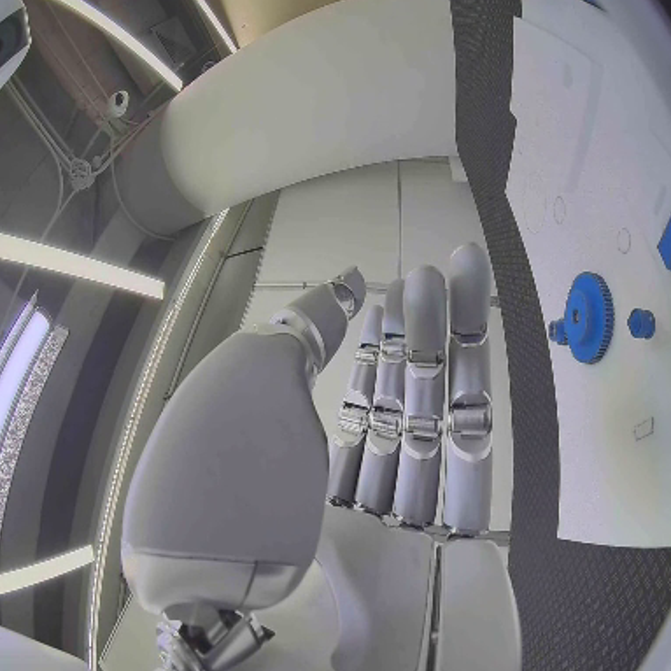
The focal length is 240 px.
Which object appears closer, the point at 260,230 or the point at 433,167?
the point at 433,167

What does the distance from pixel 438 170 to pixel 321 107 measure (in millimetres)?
886

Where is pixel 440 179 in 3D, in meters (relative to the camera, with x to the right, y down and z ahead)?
(0.735, -0.871, 1.466)

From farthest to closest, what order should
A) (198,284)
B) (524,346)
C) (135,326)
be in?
1. (198,284)
2. (135,326)
3. (524,346)

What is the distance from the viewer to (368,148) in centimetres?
132.7

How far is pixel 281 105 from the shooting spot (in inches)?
43.45

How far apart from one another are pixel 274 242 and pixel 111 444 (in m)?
1.543

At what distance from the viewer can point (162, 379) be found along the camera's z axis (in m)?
1.406

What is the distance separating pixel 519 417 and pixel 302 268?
130.8 centimetres

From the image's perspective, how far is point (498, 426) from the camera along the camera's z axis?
888 mm

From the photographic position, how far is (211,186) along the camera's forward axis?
1.423 m

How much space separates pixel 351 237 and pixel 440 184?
0.707 metres

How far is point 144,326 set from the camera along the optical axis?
4.402 feet

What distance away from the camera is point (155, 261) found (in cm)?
162.4

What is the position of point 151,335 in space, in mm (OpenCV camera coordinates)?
(-1232, -31, 1304)

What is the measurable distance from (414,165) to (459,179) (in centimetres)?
34.4

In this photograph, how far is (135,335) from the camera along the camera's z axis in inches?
52.16

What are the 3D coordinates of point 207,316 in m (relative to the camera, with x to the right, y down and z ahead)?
(-1.029, -0.144, 1.750)

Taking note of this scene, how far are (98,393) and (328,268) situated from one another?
5.510 feet

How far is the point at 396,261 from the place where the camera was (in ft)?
4.233

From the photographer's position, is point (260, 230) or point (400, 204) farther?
point (260, 230)

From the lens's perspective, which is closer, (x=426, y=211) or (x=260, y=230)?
(x=426, y=211)

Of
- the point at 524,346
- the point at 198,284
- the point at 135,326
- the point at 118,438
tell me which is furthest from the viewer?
the point at 198,284
